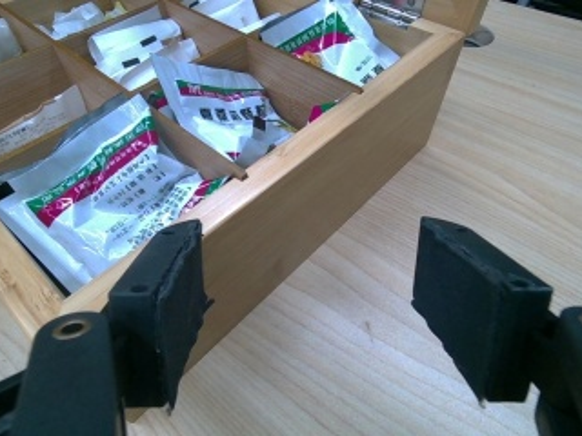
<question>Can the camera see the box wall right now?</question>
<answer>yep</answer>
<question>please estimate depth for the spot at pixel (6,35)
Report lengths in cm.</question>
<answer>Approximately 21.6 centimeters.</answer>
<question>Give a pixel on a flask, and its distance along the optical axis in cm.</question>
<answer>I don't see any flask in this image.</answer>
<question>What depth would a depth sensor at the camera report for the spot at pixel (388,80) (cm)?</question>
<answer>I'd estimate 17.6 centimeters.</answer>
